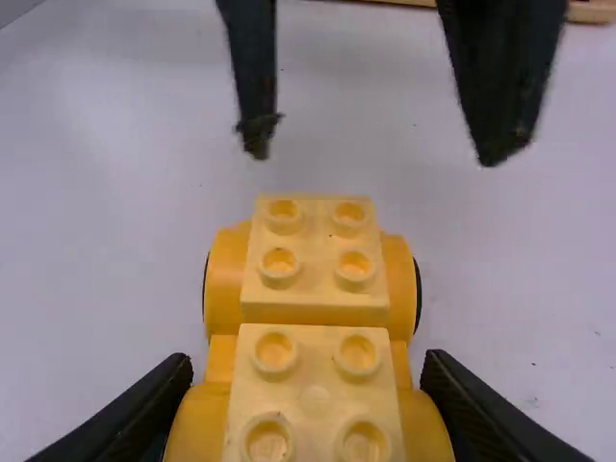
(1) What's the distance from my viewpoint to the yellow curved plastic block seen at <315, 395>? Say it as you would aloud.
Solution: Seven centimetres.
